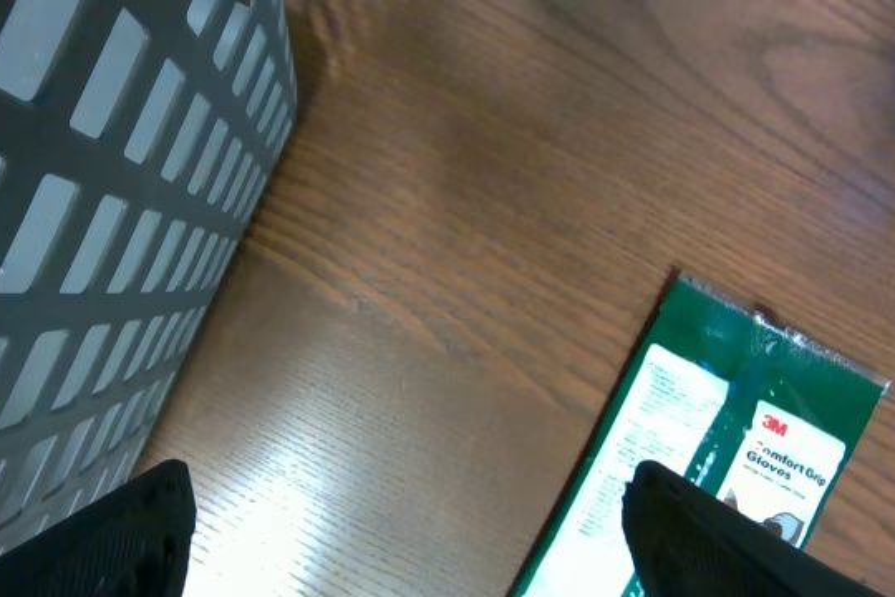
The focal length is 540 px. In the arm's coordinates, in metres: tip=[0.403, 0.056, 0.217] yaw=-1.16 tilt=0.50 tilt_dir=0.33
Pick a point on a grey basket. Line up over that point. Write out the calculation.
Grey basket: at (85, 116)
Where the gripper would land: (391, 371)
Offset right in the picture: about -0.065 m
Offset up in the picture: about 0.071 m
Picture right, in the arm's axes = (cos(yaw), sin(yaw)) = (cos(-1.16), sin(-1.16)) = (0.399, -0.917)
Picture up, in the arm's axes = (-sin(yaw), cos(yaw)) = (0.917, 0.399)
Move = offset right * picture right + offset up * picture up = -0.065 * (0.399, -0.917) + 0.071 * (0.917, 0.399) = (0.039, 0.088) m
Goal = tip + move = (0.403, 0.056) + (0.039, 0.088) = (0.442, 0.144) m
Length of the move = sqrt(0.039^2 + 0.088^2) = 0.096 m
Lined up before moving (within 0.02 m)? 0.096 >= 0.02, so no
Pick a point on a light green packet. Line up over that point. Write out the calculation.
Light green packet: at (741, 405)
Where the gripper would land: (391, 371)
Offset right in the picture: about 0.206 m
Offset up in the picture: about -0.016 m
Picture right, in the arm's axes = (cos(yaw), sin(yaw)) = (cos(-1.16), sin(-1.16)) = (0.399, -0.917)
Picture up, in the arm's axes = (-sin(yaw), cos(yaw)) = (0.917, 0.399)
Move = offset right * picture right + offset up * picture up = 0.206 * (0.399, -0.917) + (-0.016) * (0.917, 0.399) = (0.068, -0.195) m
Goal = tip + move = (0.403, 0.056) + (0.068, -0.195) = (0.471, -0.139) m
Length of the move = sqrt(0.068^2 + (-0.195)^2) = 0.207 m
Lined up before moving (within 0.02 m)? 0.207 >= 0.02, so no
